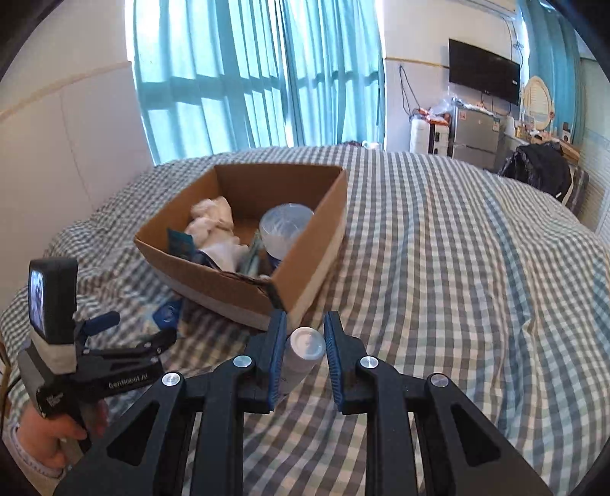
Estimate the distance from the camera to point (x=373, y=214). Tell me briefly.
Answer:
About 360 millimeters from the camera.
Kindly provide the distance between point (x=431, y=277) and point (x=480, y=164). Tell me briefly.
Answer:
Approximately 1787 millimeters.
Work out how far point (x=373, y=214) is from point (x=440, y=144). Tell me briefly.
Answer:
Straight line: 1513 millimeters.
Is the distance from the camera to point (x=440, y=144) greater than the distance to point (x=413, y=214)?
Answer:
yes
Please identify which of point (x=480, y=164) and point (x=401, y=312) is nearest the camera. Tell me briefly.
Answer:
Point (x=401, y=312), I think.
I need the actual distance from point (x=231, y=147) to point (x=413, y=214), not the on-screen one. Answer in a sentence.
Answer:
The distance is about 1303 millimeters.
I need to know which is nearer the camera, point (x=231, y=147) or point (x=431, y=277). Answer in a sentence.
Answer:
Point (x=431, y=277) is closer.
